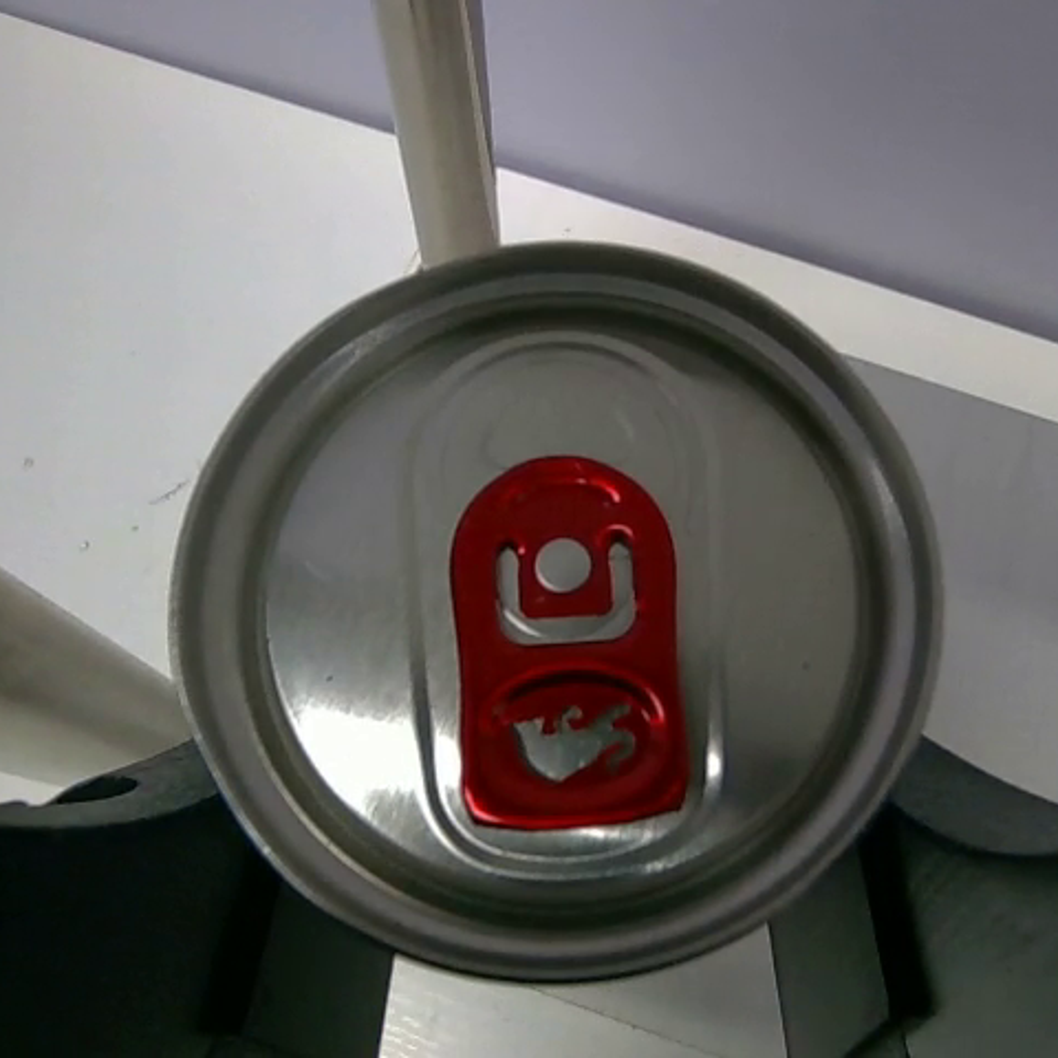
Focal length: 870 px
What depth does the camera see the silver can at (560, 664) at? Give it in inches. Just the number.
2.9

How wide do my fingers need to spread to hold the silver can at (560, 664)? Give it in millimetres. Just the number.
66

